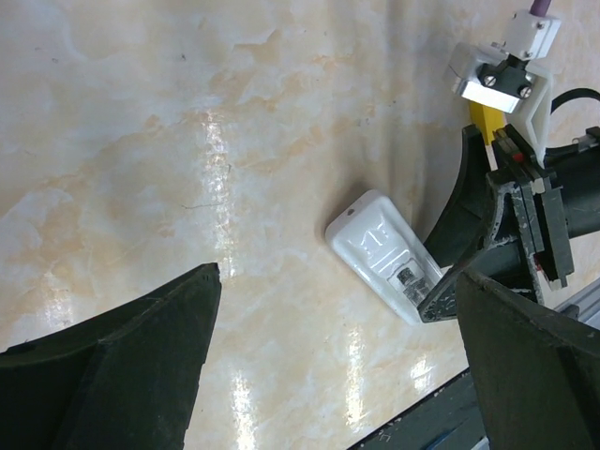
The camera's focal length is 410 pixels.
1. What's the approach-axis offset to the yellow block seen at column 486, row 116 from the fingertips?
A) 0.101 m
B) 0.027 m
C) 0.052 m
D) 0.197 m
D) 0.197 m
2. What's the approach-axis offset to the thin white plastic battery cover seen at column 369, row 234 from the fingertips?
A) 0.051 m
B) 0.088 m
B) 0.088 m
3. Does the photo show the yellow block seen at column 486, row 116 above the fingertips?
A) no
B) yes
B) yes
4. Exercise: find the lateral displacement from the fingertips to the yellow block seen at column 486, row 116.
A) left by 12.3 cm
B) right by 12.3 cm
B) right by 12.3 cm
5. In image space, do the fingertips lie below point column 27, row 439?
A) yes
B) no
B) no
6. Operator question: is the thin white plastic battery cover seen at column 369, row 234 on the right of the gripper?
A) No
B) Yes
B) Yes
